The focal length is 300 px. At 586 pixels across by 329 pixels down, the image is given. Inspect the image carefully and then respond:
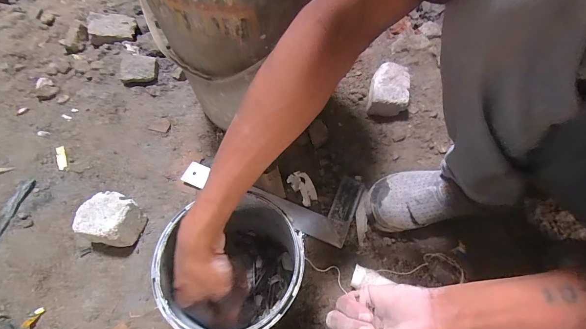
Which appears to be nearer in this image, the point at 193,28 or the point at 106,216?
the point at 193,28

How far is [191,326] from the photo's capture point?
0.940ft

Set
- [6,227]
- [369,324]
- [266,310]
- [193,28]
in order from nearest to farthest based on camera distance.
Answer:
[369,324] → [193,28] → [266,310] → [6,227]

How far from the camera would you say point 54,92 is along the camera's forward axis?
27.49 inches

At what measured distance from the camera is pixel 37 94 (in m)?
0.69

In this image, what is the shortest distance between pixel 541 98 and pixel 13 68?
1.06m

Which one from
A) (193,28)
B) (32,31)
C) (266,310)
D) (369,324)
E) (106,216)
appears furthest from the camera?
(32,31)

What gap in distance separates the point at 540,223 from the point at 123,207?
70.2 cm

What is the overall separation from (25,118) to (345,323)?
0.78m

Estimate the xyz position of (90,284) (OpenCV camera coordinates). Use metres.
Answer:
(-0.319, 0.189, 0.470)

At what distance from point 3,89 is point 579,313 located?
3.523ft

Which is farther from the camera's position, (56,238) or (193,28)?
(56,238)

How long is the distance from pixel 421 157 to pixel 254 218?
0.34 m

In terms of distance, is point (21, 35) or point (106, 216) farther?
point (21, 35)

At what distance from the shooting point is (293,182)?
0.54m

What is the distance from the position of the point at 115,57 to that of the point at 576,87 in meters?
0.86

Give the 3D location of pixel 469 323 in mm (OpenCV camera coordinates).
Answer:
(152, 137, 256)

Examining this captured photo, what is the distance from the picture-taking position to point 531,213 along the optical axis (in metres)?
0.52

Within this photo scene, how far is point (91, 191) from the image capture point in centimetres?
55.6

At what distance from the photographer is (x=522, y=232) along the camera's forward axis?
0.53 metres

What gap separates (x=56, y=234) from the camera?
1.690 feet

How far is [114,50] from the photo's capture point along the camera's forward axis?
0.75 m

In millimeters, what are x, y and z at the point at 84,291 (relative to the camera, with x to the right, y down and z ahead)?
(-325, 199, 466)
